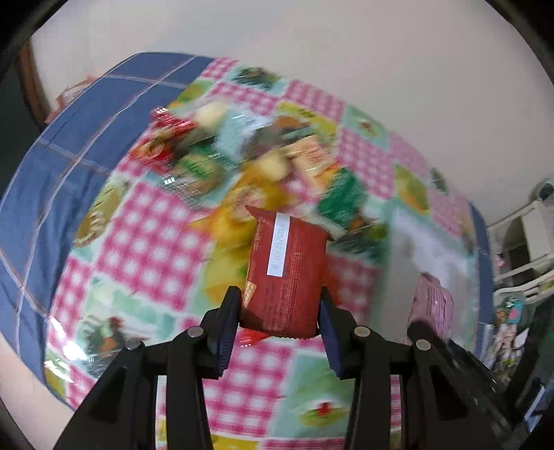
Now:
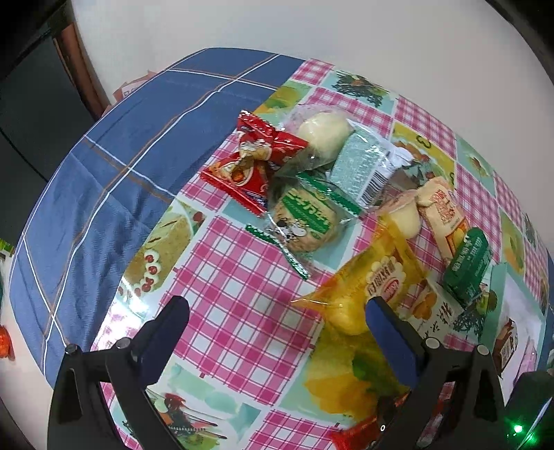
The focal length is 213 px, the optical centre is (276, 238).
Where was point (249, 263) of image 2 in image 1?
[160, 208]
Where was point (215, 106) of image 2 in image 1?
[140, 105]
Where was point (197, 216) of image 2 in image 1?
[127, 183]
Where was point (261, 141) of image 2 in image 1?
[166, 126]
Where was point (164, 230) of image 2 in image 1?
[105, 196]
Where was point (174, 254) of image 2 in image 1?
[111, 211]
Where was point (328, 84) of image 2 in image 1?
[228, 78]
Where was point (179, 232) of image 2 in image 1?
[115, 196]
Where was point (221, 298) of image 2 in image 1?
[143, 234]
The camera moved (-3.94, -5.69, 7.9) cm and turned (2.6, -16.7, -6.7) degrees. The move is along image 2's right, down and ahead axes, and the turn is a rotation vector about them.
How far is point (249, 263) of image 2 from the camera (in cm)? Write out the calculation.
In image 1: (160, 208)
Lens distortion: too large to triangulate
Depth by eye ≈ 17.3 cm
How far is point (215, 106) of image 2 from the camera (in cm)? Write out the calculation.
In image 1: (140, 105)
Lens distortion: too large to triangulate
Depth by eye ≈ 24.7 cm
